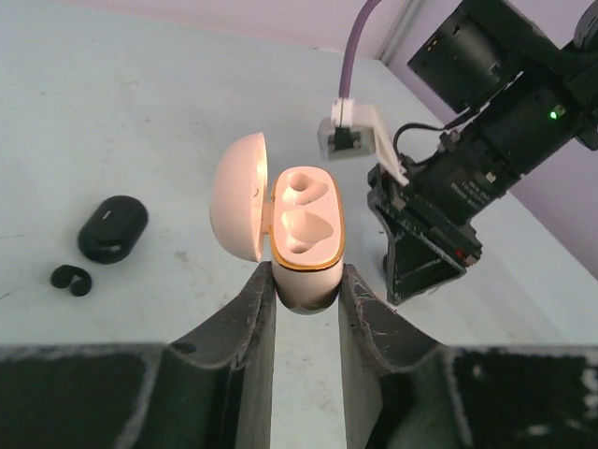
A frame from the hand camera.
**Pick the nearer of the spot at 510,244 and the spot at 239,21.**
the spot at 510,244

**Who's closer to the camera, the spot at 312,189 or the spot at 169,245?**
The spot at 312,189 is nearer.

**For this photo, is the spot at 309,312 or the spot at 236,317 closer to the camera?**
The spot at 236,317 is closer.

